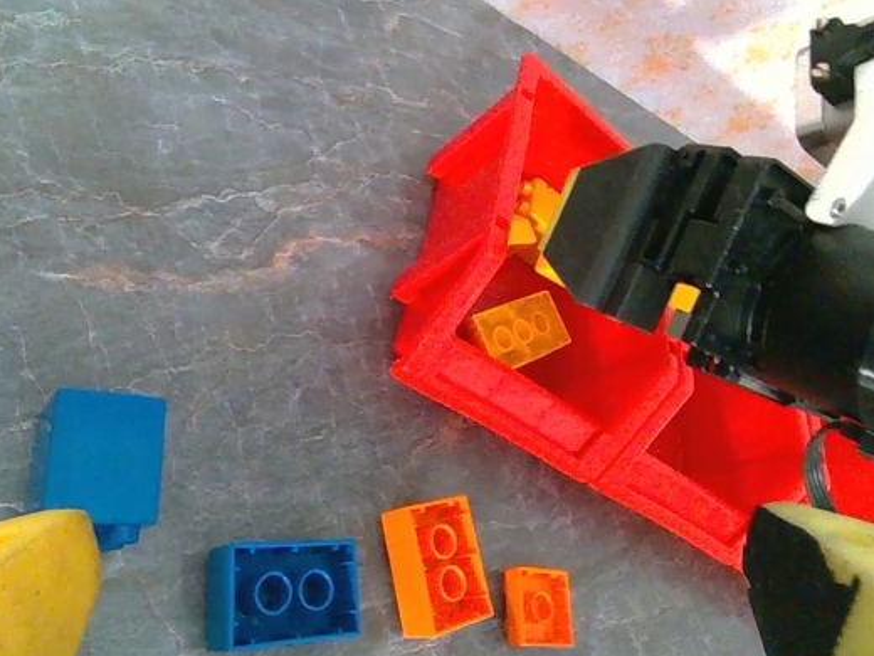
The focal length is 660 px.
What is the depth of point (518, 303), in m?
0.344
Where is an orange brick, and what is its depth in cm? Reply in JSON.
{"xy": [434, 554], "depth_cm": 25.9}
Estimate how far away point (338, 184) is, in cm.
33.5
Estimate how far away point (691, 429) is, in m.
0.421
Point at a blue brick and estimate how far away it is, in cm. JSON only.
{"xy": [288, 592], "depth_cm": 21.9}
